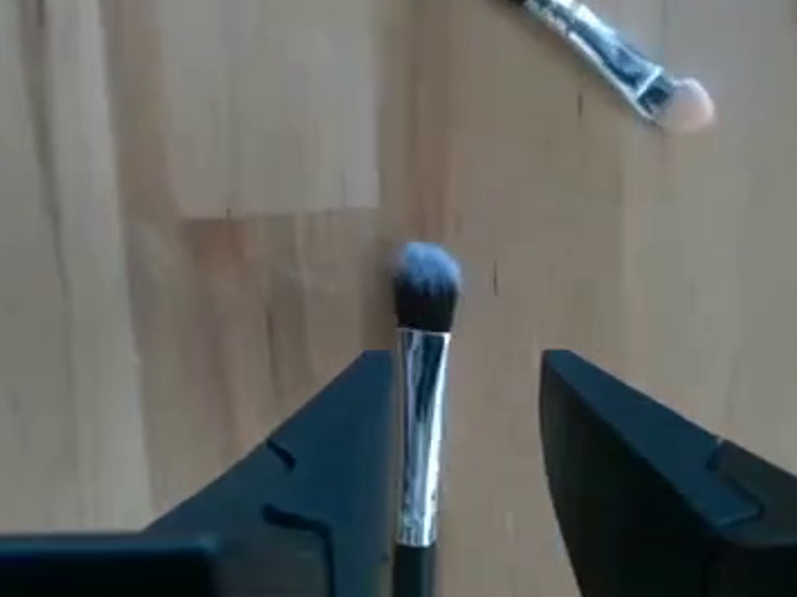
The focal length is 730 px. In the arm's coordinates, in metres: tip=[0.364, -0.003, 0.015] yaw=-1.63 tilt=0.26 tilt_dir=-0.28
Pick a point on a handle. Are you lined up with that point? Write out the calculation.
Handle: pixel (414, 454)
Spot straight below the gripper: (461, 347)
Gap right in the picture ≈ -0.008 m
Gap up in the picture ≈ -0.019 m
Picture right, in the arm's axes = (cos(yaw), sin(yaw)) = (cos(-1.63), sin(-1.63)) = (-0.059, -0.998)
Picture up, in the arm's axes = (-sin(yaw), cos(yaw)) = (0.998, -0.059)
Move = gap right · picture right + gap up · picture up = -0.008 · (-0.059, -0.998) + (-0.019) · (0.998, -0.059) = (-0.018, 0.009) m
Goal = tip + move = (0.364, -0.003) + (-0.018, 0.009) = (0.346, 0.006) m
Length of the move = √((-0.018)² + 0.009²) = 0.02012 m
Lined up (within 0.02 m)? 0.02012 ≥ 0.02, so no
